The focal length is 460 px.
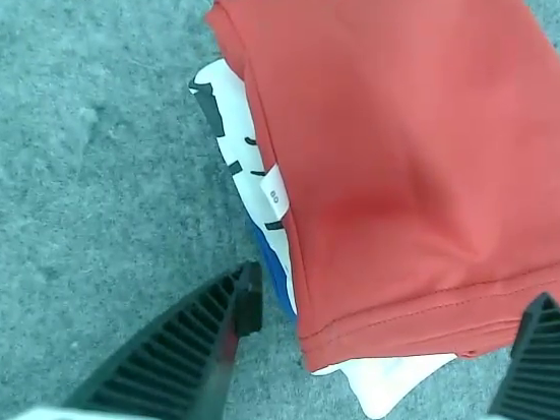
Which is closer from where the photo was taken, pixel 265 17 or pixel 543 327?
pixel 543 327

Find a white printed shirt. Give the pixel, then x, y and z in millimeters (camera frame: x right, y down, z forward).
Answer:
[234, 125], at (-19, -35, 192)

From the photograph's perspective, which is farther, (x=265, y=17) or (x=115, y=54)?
(x=115, y=54)

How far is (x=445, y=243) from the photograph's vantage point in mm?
181

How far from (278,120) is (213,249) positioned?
9.4 cm

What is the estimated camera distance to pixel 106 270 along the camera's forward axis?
0.229 metres

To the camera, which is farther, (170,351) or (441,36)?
(441,36)

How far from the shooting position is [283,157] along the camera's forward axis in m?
0.175

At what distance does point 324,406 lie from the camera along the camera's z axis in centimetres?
25.5

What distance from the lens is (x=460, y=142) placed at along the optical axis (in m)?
0.186

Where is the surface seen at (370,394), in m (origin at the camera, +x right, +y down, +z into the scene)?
(0.041, 0.083, 0.207)

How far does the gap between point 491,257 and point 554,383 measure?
0.342 ft

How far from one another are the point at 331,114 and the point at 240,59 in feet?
0.133

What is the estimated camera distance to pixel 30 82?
0.224 metres

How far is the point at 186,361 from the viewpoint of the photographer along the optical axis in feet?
0.305

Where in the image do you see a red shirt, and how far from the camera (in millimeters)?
(419, 152), 182 millimeters

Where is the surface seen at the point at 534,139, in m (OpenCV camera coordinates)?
(0.106, -0.029, 0.189)

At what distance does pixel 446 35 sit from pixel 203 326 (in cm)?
16.4

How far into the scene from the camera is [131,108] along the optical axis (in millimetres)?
234
